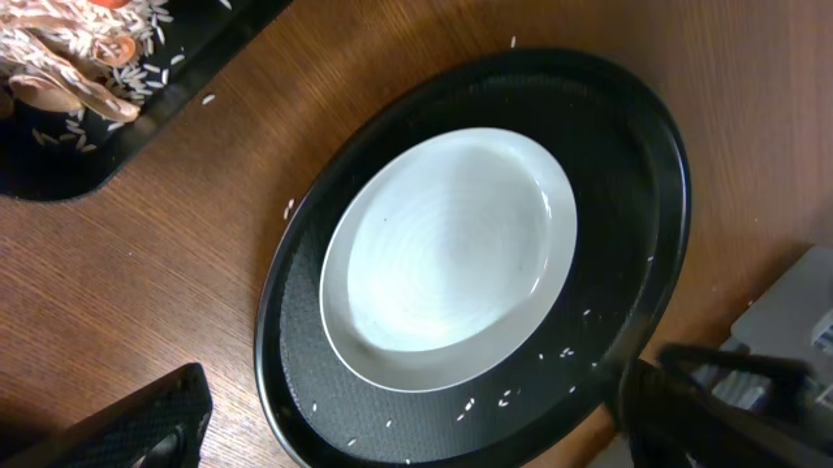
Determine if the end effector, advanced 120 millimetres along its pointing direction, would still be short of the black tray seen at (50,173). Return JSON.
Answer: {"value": false}
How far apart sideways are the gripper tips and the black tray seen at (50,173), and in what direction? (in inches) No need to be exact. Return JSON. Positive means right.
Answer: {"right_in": -6}
